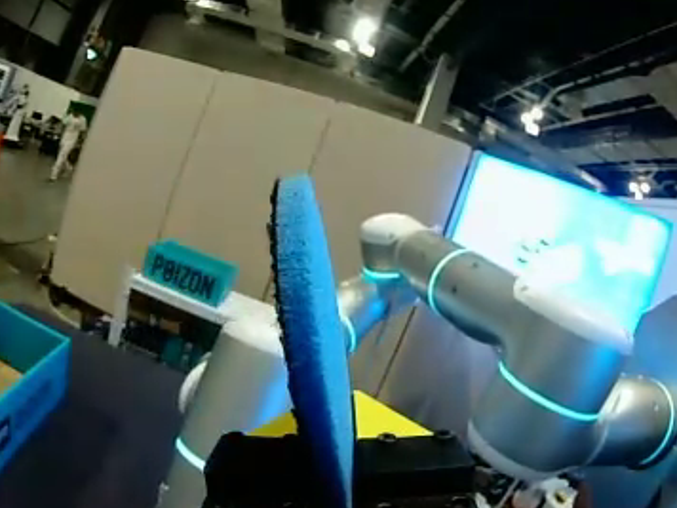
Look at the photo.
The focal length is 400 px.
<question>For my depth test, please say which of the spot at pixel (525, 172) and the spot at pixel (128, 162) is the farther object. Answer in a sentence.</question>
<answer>The spot at pixel (128, 162) is more distant.</answer>
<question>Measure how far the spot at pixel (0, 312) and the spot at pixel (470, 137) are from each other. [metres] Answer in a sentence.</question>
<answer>It's about 7.47 m.</answer>
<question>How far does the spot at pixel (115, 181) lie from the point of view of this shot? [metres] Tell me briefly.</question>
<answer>2.29 m from the camera.</answer>
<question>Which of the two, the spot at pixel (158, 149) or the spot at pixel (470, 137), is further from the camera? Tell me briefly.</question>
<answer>The spot at pixel (470, 137), by depth.</answer>
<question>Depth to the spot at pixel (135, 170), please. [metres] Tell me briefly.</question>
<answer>2.28 m, roughly.</answer>
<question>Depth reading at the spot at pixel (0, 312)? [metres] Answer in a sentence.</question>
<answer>Its depth is about 0.61 m.</answer>
